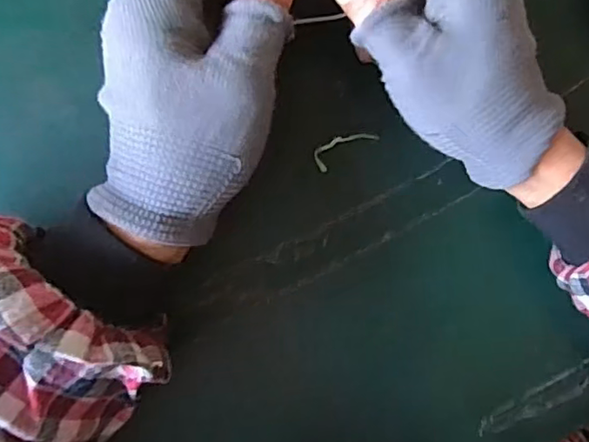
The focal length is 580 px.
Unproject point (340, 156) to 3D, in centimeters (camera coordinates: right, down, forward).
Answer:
(2.5, -3.3, 28.7)

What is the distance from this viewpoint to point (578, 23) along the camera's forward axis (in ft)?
0.943

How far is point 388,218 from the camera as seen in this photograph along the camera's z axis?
11.43 inches

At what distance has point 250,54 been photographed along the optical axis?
218 millimetres

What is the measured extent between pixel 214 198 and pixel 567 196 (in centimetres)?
14.4

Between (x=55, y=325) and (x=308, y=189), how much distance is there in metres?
0.122

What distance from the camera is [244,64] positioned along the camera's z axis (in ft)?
0.709

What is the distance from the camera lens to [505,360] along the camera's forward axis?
296 mm

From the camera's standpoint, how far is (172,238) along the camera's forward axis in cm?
23.3

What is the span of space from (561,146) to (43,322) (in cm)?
20.2

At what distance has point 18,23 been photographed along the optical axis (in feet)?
0.963

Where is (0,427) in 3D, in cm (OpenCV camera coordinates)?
(-9.7, 6.9, 23.0)

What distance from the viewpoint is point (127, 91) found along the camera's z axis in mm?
223

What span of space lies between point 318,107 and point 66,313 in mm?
138

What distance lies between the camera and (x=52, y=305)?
0.220 m

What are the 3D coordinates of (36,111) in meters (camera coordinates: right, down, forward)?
(-0.115, -0.052, 0.291)

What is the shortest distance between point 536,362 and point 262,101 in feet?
0.638

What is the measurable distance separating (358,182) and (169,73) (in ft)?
0.369
